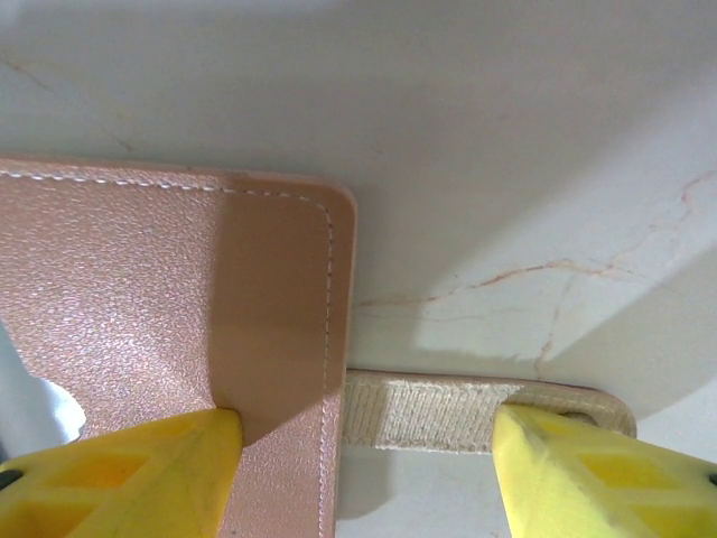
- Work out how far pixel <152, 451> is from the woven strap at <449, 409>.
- 2 inches.
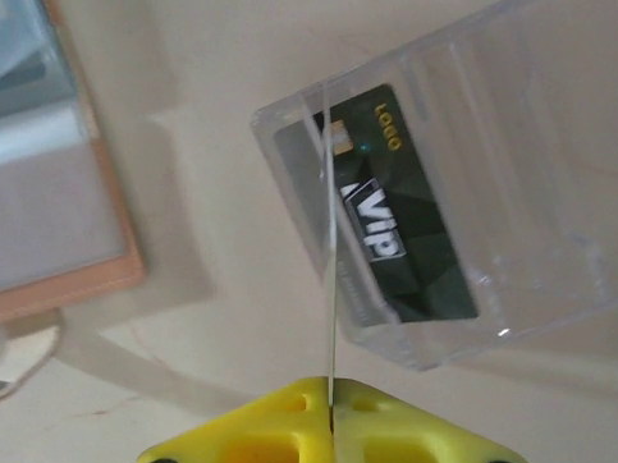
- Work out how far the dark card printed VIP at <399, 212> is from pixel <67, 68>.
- 5 inches.
